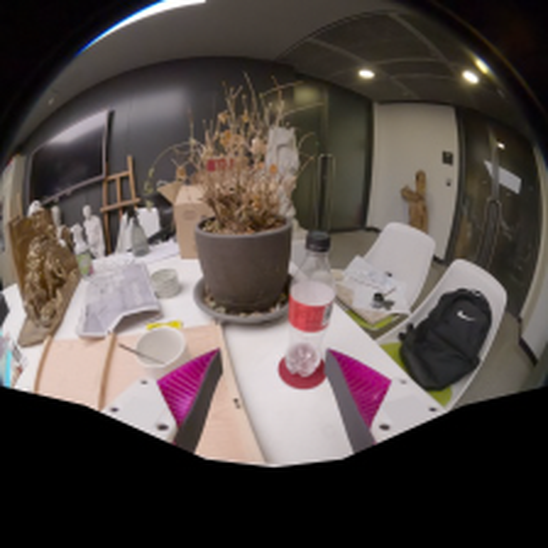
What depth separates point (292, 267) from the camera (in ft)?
2.36

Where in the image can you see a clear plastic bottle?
(309,321)

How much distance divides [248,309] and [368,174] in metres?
3.81

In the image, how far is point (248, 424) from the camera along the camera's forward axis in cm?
23.9

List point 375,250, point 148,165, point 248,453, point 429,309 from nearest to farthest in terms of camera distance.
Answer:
point 248,453 → point 429,309 → point 375,250 → point 148,165

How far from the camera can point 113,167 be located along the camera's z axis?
62.93 inches

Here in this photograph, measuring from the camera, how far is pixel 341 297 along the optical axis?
102.0cm

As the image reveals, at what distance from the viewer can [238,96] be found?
1.85 meters

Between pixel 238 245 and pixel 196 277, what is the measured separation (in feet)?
1.07

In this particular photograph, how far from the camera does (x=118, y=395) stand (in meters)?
0.25

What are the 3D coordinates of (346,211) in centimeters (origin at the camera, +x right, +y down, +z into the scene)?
(122.1, -105.6, 344.8)

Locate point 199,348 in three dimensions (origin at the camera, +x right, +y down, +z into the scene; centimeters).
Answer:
(-15.1, 15.1, 38.8)

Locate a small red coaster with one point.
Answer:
[302, 375]

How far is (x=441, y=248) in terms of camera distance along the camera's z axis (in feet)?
8.39

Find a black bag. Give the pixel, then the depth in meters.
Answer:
[448,336], 0.552 meters

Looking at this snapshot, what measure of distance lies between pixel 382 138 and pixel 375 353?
401.7cm

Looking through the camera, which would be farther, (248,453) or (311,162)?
(311,162)

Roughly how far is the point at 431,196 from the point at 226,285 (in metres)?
3.48

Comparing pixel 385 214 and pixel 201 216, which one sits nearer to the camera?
pixel 201 216

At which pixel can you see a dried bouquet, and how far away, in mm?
(243,192), 411 mm

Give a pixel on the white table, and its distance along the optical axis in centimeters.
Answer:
[265, 417], 27.2 centimeters

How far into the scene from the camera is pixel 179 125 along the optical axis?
1.74m
